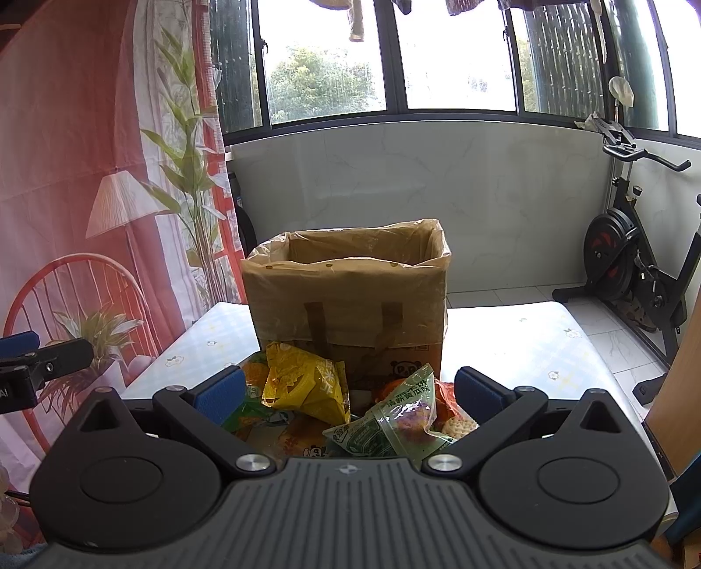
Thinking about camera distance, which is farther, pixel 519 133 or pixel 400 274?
pixel 519 133

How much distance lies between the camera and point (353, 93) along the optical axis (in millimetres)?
1528

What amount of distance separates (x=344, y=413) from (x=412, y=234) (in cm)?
33.6

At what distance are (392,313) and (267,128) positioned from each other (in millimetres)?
1564

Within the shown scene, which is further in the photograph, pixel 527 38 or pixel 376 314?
pixel 527 38

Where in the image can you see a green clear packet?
(394, 420)

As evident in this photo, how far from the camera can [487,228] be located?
164.9 cm

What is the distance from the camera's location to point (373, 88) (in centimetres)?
151.2

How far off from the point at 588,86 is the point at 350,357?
2.246 metres

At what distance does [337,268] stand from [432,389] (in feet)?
0.629

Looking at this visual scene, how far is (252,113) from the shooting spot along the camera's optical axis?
1.605 meters

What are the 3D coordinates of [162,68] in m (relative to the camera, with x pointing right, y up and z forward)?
(-0.492, 0.583, 0.608)

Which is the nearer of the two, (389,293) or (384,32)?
(389,293)

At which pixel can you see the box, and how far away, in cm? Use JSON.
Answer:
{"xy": [351, 298], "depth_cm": 43.3}

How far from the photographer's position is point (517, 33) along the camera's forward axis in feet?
4.141

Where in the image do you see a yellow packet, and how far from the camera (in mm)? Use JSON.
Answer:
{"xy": [307, 385], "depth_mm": 372}

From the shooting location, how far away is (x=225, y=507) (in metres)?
0.043

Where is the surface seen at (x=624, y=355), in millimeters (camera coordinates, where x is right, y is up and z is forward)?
(1244, -297, 1067)

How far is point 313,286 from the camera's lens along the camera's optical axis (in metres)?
0.436

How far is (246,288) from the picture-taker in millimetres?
468
